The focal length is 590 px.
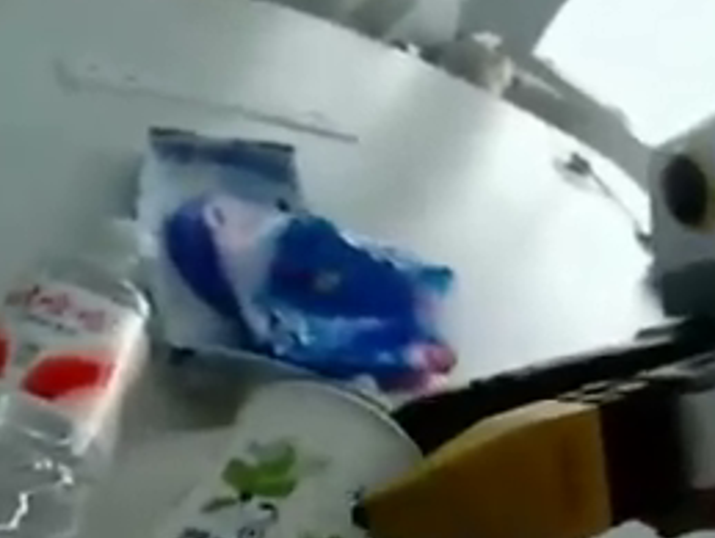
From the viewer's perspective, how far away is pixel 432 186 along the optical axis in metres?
0.589

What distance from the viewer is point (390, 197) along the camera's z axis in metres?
0.504

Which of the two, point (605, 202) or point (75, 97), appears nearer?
point (75, 97)

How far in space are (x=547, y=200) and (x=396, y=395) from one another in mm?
628

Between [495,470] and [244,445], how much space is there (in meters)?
0.071

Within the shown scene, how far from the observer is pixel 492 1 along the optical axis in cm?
293.3

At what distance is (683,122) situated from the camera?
2.223m

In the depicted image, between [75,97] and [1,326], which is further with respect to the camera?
[75,97]

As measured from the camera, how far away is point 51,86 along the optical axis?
378 millimetres

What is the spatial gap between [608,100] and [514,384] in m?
2.685

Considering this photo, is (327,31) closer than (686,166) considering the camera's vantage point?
No

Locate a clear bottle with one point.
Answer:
(28, 417)

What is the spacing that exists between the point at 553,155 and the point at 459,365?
39.41 inches

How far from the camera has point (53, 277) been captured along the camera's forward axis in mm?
166

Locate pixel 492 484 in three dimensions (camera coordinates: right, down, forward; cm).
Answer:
(3.0, 4.5, 11.9)

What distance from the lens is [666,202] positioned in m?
0.179

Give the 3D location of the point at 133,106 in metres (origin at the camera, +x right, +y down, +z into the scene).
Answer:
(-0.164, -0.128, 0.409)

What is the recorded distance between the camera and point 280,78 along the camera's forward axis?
0.635 meters
